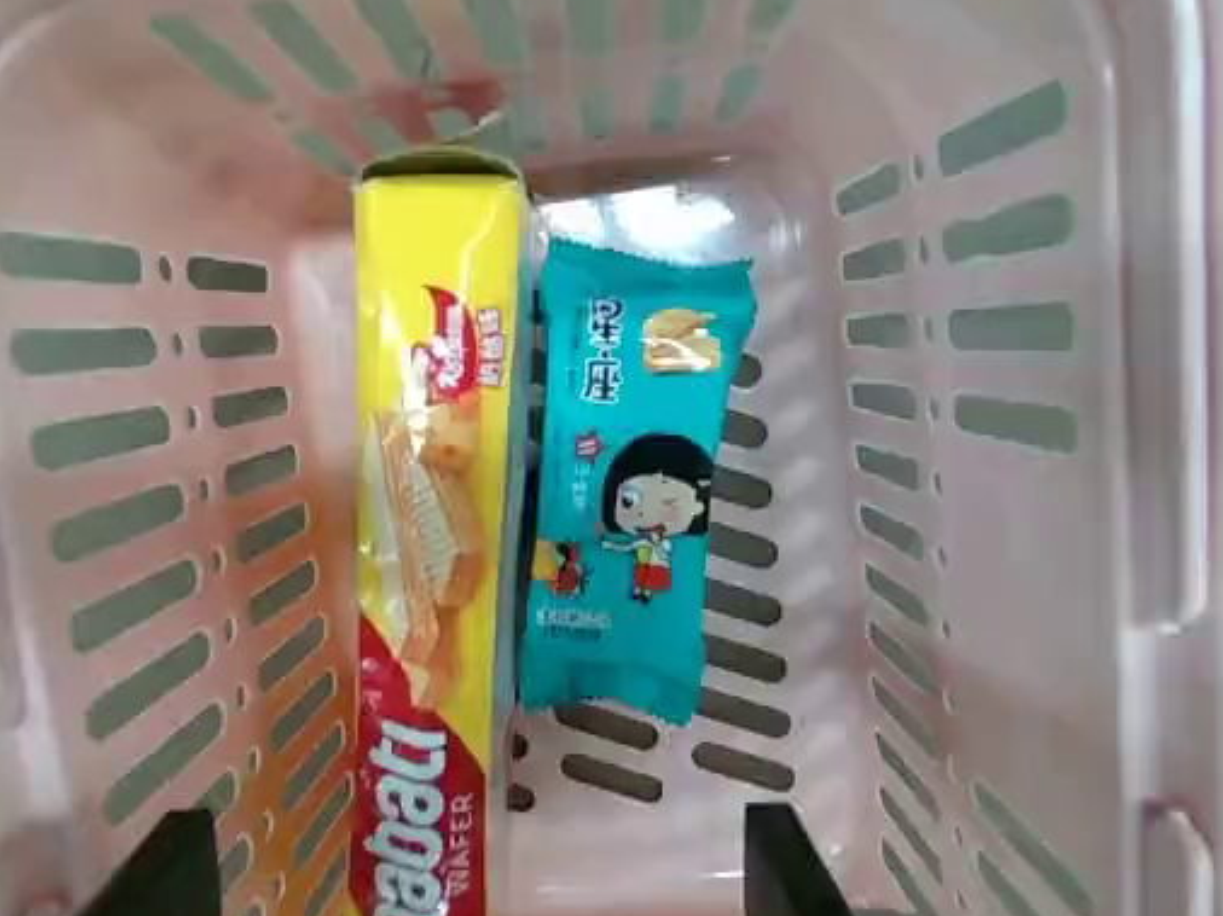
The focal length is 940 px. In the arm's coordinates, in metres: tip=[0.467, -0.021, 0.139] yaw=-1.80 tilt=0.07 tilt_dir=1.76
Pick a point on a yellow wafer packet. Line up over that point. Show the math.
Yellow wafer packet: at (421, 702)
Spot straight below the gripper: (522, 679)
Offset right in the image ≈ -0.019 m
Offset up in the image ≈ 0.005 m, after correcting for the viewing angle (in raw pixels, the point is below the landing spot)
Image right, in the arm's axes = (cos(yaw), sin(yaw)) = (cos(-1.80), sin(-1.80)) = (-0.227, -0.974)
Image up, in the arm's axes = (-sin(yaw), cos(yaw)) = (0.974, -0.227)
Move = offset right * image right + offset up * image up = -0.019 * (-0.227, -0.974) + 0.005 * (0.974, -0.227) = (0.009, 0.017) m
Goal = tip + move = (0.467, -0.021) + (0.009, 0.017) = (0.476, -0.004) m
Length of the move = sqrt(0.009^2 + 0.017^2) = 0.019 m
Lined up to begin with (within 0.02 m)? 0.019 < 0.02, so yes
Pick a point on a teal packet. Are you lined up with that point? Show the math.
Teal packet: at (622, 523)
Spot straight below the gripper: (522, 679)
Offset right in the image ≈ 0.024 m
Offset up in the image ≈ 0.031 m
Image right, in the arm's axes = (cos(yaw), sin(yaw)) = (cos(-1.80), sin(-1.80)) = (-0.227, -0.974)
Image up, in the arm's axes = (-sin(yaw), cos(yaw)) = (0.974, -0.227)
Move = offset right * image right + offset up * image up = 0.024 * (-0.227, -0.974) + 0.031 * (0.974, -0.227) = (0.025, -0.030) m
Goal = tip + move = (0.467, -0.021) + (0.025, -0.030) = (0.492, -0.051) m
Length of the move = sqrt(0.025^2 + (-0.030)^2) = 0.039 m
Lined up (within 0.02 m)? 0.039 >= 0.02, so no
